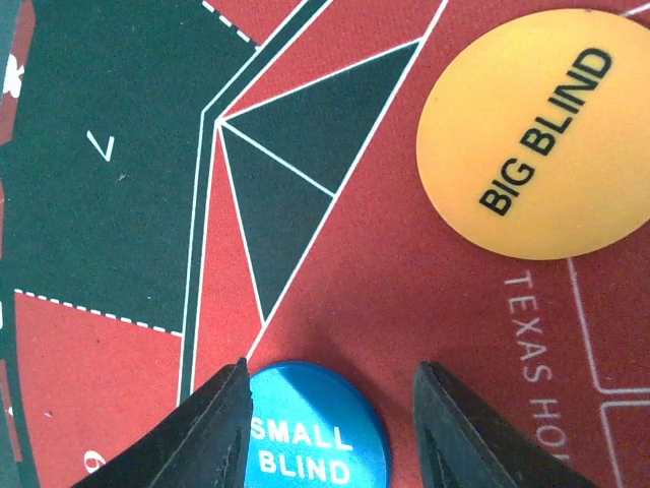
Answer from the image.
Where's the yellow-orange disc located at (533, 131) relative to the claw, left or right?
right

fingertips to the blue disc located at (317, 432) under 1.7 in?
Yes.

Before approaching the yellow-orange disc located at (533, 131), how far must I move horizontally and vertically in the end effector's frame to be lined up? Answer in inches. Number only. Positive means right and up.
(1.5, 2.3)

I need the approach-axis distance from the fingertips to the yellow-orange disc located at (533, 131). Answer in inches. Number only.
0.4

